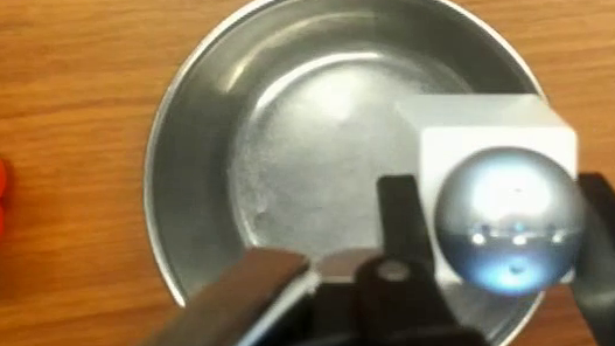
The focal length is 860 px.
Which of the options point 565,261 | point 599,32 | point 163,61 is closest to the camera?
point 565,261

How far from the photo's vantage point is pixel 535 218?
0.482ft

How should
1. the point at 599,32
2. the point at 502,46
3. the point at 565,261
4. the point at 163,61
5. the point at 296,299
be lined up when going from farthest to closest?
1. the point at 163,61
2. the point at 599,32
3. the point at 502,46
4. the point at 565,261
5. the point at 296,299

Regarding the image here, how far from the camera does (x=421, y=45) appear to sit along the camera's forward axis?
263 millimetres

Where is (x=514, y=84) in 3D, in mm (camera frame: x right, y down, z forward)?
(58, -25, 235)

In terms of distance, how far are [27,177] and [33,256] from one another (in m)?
0.028

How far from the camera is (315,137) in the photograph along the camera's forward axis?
0.287m

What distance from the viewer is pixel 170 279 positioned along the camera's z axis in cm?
24.8

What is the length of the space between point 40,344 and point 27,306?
14 millimetres

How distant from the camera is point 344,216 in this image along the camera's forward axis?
28.7 cm

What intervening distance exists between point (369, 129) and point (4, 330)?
0.147 metres

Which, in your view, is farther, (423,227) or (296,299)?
(423,227)

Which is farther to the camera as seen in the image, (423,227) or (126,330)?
(126,330)

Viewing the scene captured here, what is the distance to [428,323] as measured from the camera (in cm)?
11.5

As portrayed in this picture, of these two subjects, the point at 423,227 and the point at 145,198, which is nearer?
the point at 423,227

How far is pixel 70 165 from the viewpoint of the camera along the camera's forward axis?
0.994 ft

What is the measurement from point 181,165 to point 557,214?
0.142 m

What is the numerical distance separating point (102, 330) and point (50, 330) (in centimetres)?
1.9

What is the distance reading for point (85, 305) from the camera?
0.304m

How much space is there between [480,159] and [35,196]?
0.197 m

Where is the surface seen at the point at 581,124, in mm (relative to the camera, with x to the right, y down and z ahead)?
(90, -16, 276)

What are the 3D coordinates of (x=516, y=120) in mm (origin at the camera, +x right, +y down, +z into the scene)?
(42, -10, 170)

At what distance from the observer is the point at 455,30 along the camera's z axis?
24.1cm
